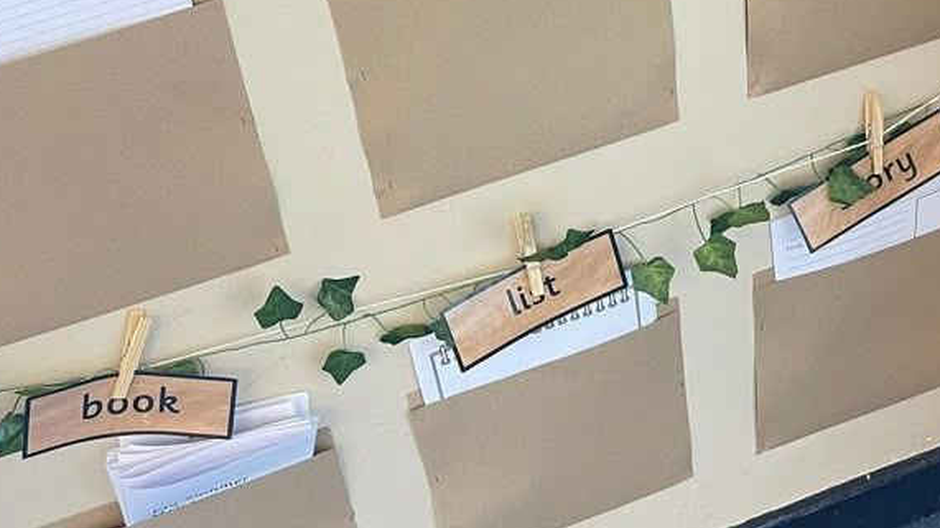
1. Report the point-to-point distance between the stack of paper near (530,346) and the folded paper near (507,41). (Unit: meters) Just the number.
0.30
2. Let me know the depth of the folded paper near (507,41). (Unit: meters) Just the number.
1.26
